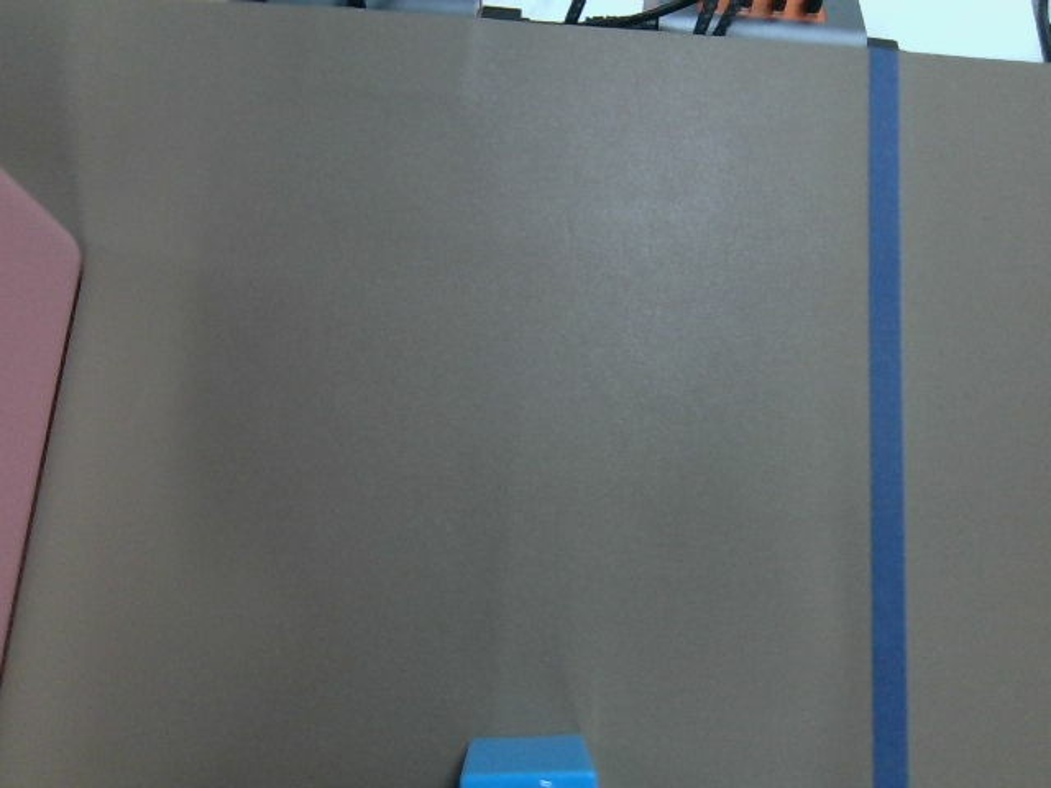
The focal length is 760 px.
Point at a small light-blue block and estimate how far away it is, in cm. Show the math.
Position in the image: (537, 762)
Opposite edges: (465, 761), (592, 761)
Size in the image = 592 - 465 = 127 px
True size ≈ 3.1 cm
Depth = focal length × true size / size in the image = 760 × 3.1 / 127 = 18.6 cm
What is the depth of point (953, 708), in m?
0.213
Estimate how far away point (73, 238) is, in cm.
22.6
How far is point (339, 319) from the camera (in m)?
0.233
